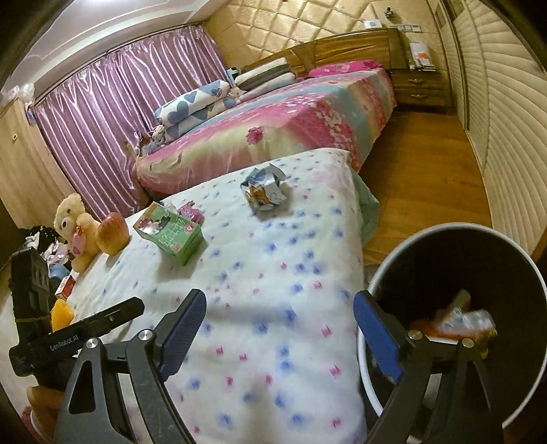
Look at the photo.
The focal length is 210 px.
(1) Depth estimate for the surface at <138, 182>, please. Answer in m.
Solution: 1.886 m
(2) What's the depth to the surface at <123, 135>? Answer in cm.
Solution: 171.3 cm
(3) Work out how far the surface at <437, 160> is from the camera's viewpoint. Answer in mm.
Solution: 904 mm
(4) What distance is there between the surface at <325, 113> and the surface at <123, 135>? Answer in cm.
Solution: 228.4 cm
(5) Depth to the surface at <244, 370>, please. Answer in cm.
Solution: 12.4 cm
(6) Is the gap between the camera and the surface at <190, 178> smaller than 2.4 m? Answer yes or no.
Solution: Yes
